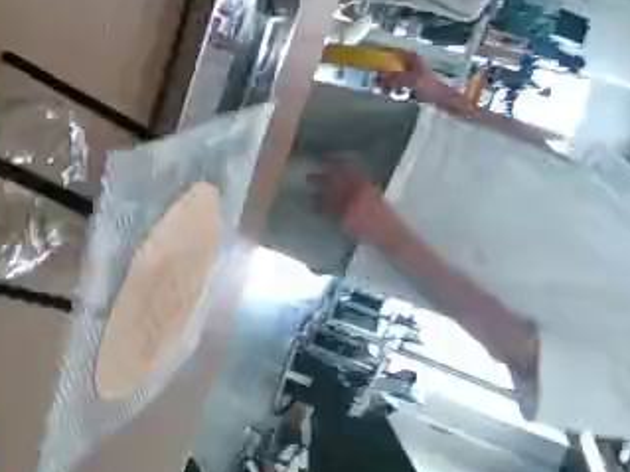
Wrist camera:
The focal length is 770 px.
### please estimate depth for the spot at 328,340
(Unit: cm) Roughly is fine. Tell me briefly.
Its depth is about 677 cm.

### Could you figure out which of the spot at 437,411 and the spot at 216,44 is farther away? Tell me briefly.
My answer is the spot at 437,411.

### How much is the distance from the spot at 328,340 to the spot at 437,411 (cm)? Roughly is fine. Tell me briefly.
About 105 cm, straight-line.

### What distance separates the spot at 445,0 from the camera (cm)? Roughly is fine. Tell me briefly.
177 cm or so.

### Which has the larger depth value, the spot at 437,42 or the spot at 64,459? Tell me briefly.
That's the spot at 437,42.

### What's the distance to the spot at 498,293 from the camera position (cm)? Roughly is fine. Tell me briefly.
Estimated at 117 cm.

